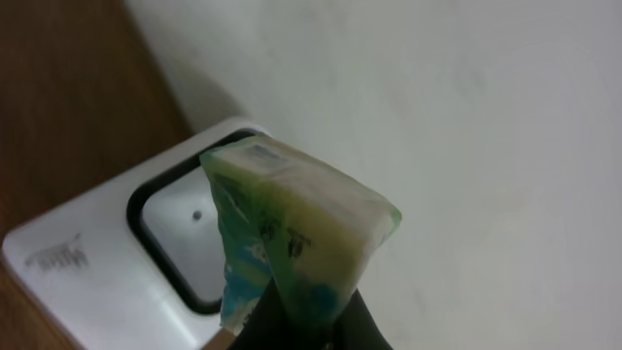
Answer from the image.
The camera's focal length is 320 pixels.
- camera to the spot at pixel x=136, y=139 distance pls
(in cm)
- around 21.9 cm
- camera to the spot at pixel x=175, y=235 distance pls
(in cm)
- around 14.8 cm
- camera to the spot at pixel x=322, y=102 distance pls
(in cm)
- around 21.3 cm
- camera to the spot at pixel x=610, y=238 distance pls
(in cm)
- around 17.5 cm
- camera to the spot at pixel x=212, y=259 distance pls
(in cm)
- around 15.9 cm
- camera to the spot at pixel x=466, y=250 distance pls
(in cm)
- around 21.2 cm
